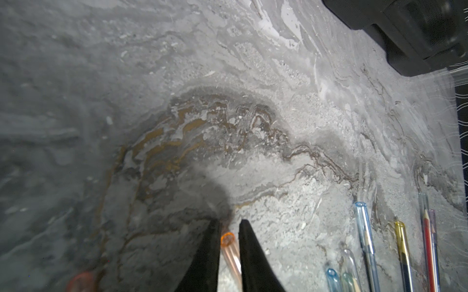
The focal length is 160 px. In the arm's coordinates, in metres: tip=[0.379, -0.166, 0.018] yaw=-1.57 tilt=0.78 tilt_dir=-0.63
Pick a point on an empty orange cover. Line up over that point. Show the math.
Empty orange cover: pixel (227, 240)
Spot straight below the gripper: (226, 227)
Error right in the picture ≈ 0.001 m
Error up in the picture ≈ -0.007 m
Picture right, in the arm's axes = (cos(yaw), sin(yaw)) = (cos(-1.57), sin(-1.57)) = (0.001, -1.000)
Picture up, in the arm's axes = (-sin(yaw), cos(yaw)) = (1.000, 0.001)
Move = error right · picture right + error up · picture up = 0.001 · (0.001, -1.000) + (-0.007) · (1.000, 0.001) = (-0.007, -0.001) m
Goal = tip + move = (0.379, -0.166) + (-0.007, -0.001) = (0.372, -0.167) m
Distance to move = √((-0.007)² + (-0.001)²) = 0.007 m
Lined up before moving (within 0.02 m)? 0.007 < 0.02, so yes
